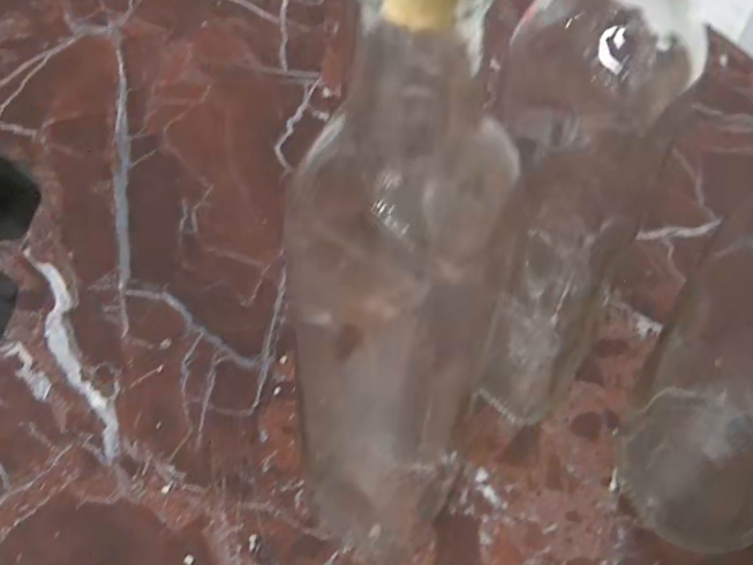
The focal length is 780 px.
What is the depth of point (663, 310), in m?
0.411
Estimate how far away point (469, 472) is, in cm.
34.9
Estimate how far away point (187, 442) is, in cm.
35.0
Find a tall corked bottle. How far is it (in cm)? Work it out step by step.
Location: (607, 57)
Opposite edges: (519, 26), (683, 94)
Apparent size = √((683 - 519)² + (94 - 26)²) = 178 px
Physical size ≈ 5.5 cm
Distance from the camera = focal length · physical size / apparent size = 780 · 5.5 / 178 = 24.1 cm
